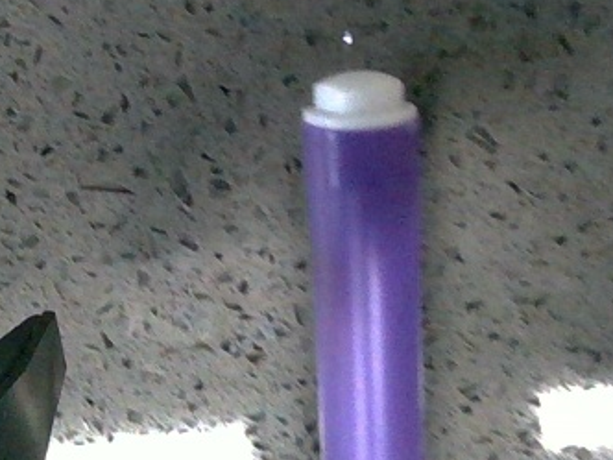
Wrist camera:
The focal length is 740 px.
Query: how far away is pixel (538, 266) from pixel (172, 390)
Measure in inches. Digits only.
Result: 2.4
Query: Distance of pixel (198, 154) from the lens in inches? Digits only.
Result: 4.4
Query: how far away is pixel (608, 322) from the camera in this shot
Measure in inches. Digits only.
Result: 4.4
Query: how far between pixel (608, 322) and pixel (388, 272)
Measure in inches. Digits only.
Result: 1.4
